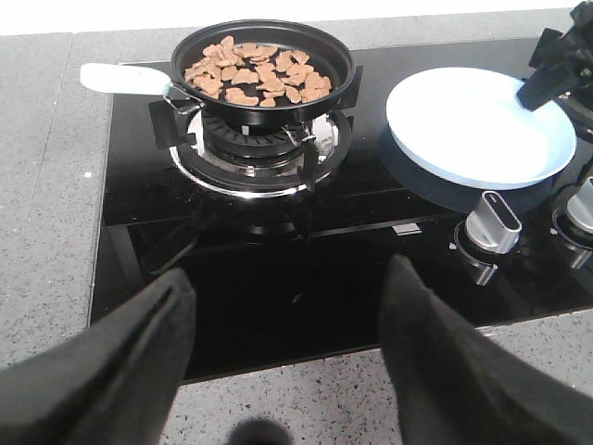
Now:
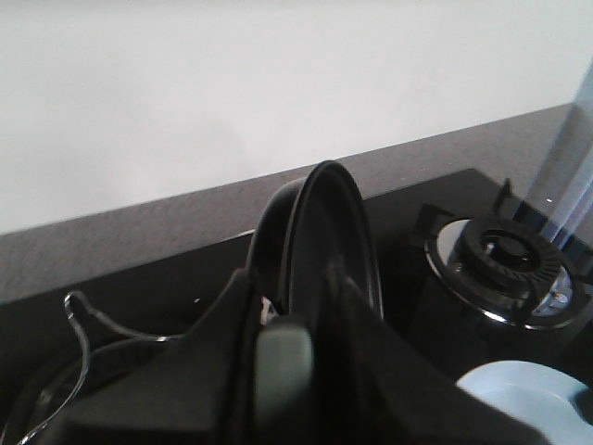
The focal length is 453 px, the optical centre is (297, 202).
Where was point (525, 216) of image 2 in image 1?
out of view
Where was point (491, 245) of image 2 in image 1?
out of view
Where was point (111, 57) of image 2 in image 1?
out of view
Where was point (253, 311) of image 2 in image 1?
on the gripper
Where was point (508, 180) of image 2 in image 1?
out of view
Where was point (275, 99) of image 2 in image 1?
out of view
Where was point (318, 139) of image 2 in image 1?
out of view
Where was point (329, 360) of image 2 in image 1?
on the gripper
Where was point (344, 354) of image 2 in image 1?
on the gripper
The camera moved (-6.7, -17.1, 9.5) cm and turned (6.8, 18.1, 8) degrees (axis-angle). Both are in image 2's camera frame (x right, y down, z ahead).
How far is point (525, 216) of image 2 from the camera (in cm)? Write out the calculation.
Same point in image 1: out of view, so can't triangulate
Depth ≈ 65.4 cm
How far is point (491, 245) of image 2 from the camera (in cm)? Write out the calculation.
Same point in image 1: out of view, so can't triangulate
Depth ≈ 53.9 cm
